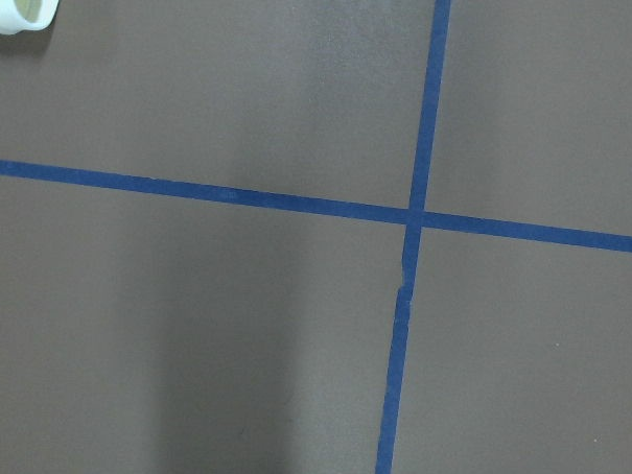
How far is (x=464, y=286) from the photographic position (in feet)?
1.003

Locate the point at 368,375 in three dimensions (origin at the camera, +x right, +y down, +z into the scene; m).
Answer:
(0.033, 0.088, 0.308)

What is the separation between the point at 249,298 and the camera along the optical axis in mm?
310

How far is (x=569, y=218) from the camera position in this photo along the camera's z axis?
30.4 cm

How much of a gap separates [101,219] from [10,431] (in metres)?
0.151

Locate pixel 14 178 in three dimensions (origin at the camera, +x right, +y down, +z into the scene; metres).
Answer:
(-0.197, -0.038, 0.315)

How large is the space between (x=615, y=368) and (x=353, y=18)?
10.90 inches

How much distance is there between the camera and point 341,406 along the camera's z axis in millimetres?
309

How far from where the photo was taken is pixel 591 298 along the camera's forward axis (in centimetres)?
30.3

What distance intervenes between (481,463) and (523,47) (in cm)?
26.5

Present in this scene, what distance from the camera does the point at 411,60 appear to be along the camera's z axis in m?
0.306

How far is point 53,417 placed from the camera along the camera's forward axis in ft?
1.032

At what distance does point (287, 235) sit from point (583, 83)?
0.211 m

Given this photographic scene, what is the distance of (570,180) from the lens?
0.303 metres

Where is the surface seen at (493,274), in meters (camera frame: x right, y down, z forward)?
(0.112, 0.023, 0.305)

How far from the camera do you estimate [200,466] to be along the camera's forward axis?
31.2cm

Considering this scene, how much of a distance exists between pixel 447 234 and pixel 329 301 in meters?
0.086

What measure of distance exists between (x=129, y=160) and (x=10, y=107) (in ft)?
0.282
